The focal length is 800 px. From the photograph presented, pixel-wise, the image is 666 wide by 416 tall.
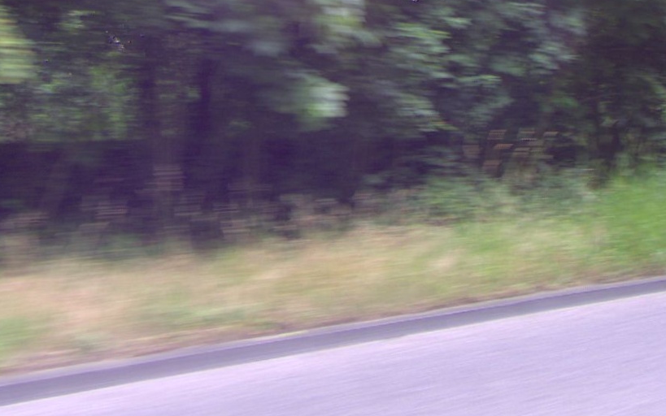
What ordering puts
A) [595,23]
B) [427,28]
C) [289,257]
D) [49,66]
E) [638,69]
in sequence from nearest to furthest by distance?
[289,257] < [49,66] < [427,28] < [638,69] < [595,23]

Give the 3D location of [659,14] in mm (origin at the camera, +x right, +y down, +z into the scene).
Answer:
(4103, -2412, 10846)

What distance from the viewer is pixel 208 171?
819 centimetres

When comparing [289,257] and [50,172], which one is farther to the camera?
[50,172]

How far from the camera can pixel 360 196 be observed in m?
9.21

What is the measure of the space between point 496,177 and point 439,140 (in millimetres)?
898

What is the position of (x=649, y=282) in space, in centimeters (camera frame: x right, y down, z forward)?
(274, 59, 778)

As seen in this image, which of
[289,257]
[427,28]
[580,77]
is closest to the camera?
[289,257]

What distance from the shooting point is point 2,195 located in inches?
300

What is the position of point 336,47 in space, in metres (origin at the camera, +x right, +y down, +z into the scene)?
(0.02, -1.37, 7.11)

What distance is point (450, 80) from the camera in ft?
32.6

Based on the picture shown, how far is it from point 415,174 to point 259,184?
2266 millimetres

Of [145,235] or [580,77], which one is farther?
[580,77]

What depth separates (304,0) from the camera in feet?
19.6

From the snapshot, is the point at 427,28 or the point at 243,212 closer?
the point at 243,212

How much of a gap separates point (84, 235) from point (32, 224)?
599 mm

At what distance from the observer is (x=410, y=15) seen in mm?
8528

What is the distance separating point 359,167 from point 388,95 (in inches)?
93.6

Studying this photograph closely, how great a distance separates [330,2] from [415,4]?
3.02 m

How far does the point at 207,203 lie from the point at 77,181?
5.03 feet

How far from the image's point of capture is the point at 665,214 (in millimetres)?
8514

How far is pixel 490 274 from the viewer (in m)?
6.90

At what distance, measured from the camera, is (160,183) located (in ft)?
27.3
